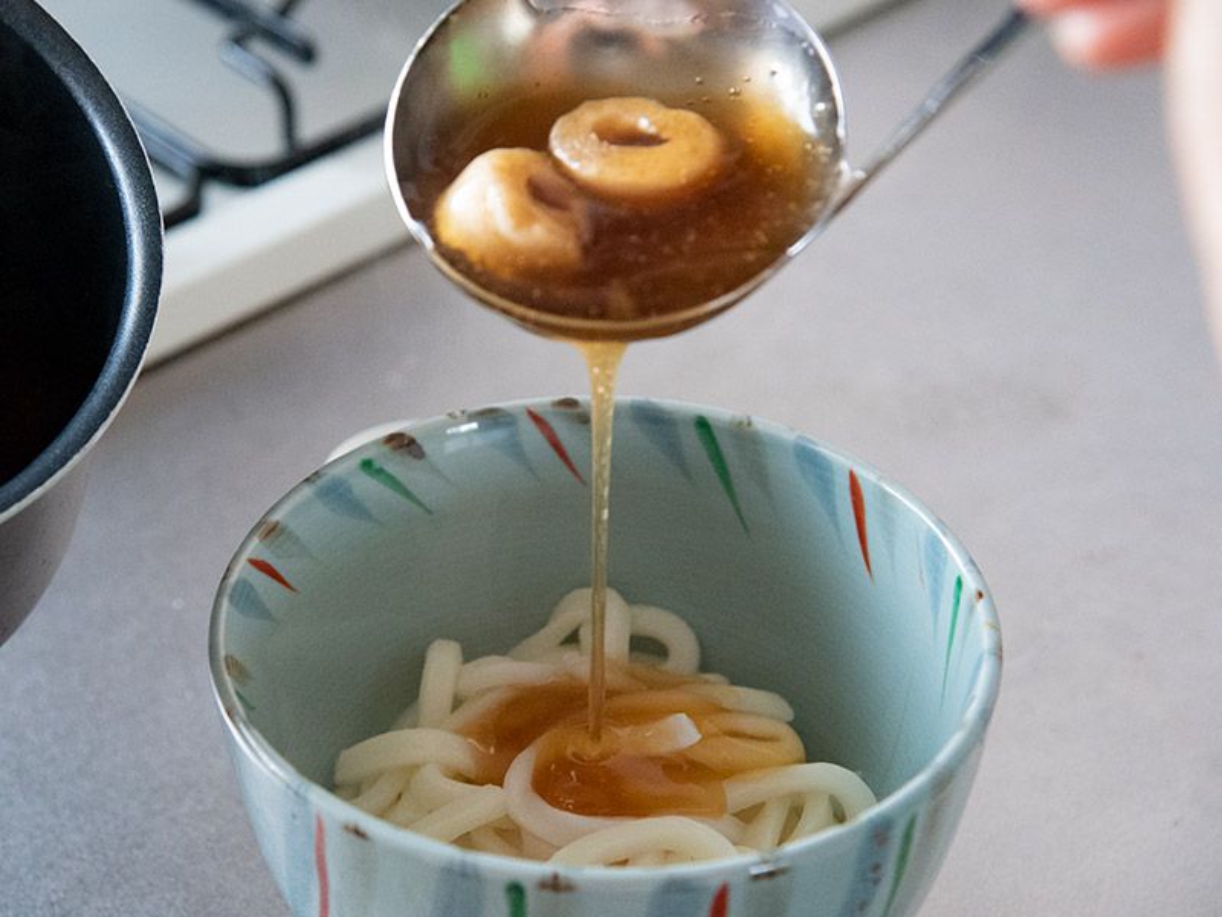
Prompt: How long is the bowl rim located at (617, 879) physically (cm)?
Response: 12.7

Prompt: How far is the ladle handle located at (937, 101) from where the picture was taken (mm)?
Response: 461

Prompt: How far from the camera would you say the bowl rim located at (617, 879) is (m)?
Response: 0.391

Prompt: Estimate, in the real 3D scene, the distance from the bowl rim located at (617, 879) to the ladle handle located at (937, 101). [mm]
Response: 162

